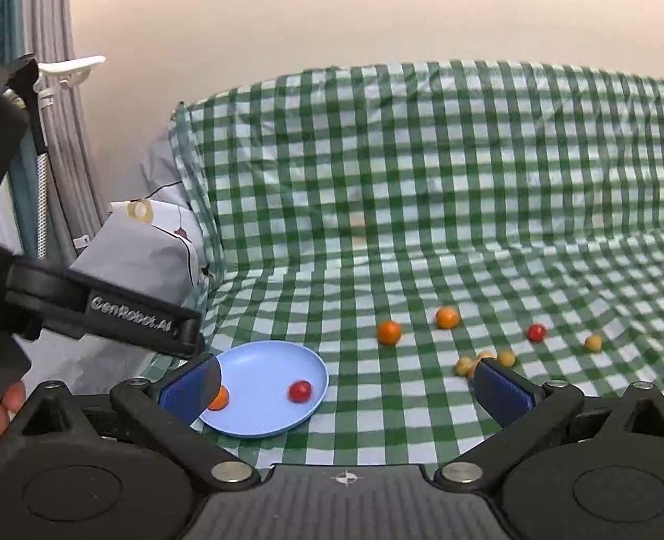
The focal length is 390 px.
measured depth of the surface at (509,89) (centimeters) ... 75.9
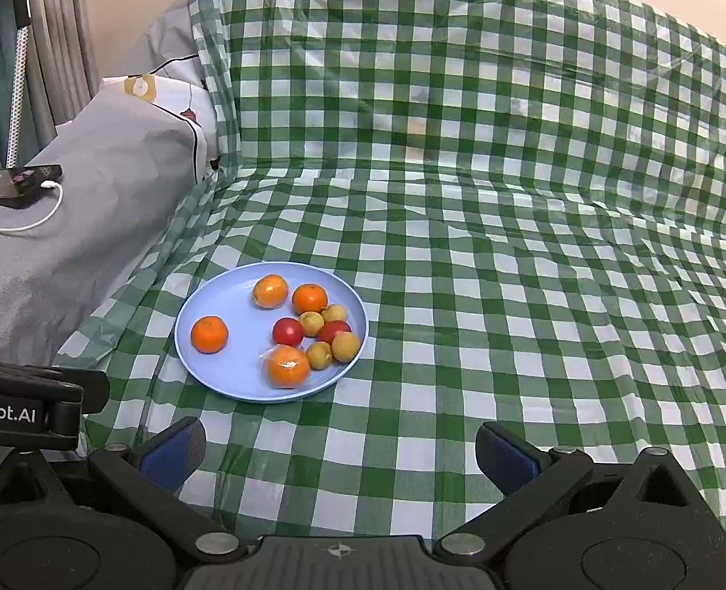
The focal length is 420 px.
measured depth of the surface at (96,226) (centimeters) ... 40.6
